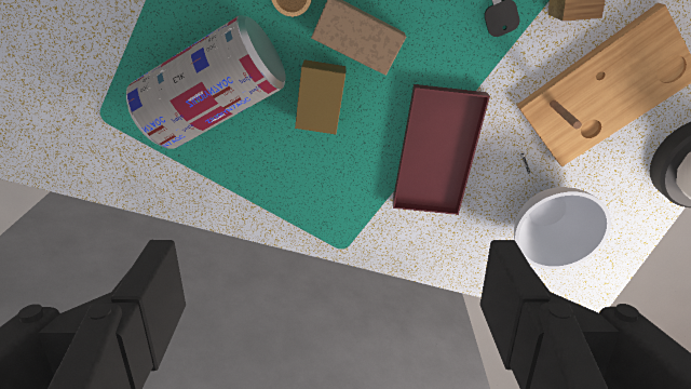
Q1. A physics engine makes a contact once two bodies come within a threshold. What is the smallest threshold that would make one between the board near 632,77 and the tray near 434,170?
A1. 1.2 inches.

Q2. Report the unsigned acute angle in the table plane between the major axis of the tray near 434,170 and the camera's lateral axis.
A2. 84°.

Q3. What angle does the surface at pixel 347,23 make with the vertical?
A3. 90°.

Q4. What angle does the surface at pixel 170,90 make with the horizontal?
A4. 26°.

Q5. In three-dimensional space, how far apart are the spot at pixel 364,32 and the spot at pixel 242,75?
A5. 4.3 inches.

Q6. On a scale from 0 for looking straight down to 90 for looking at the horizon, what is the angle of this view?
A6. 30°.

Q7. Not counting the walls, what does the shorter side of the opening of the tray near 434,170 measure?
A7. 2.6 inches.

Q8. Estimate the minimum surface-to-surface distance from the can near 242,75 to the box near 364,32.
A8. 1.4 inches.

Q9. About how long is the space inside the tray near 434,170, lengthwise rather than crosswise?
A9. 4.9 inches.

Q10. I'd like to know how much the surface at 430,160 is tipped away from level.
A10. 0°.

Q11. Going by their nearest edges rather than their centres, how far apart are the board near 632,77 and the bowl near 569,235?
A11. 0.8 inches.

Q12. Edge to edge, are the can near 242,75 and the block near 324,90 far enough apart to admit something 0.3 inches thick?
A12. Yes.

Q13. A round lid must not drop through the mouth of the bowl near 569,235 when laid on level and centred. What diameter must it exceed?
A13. 3.3 inches.

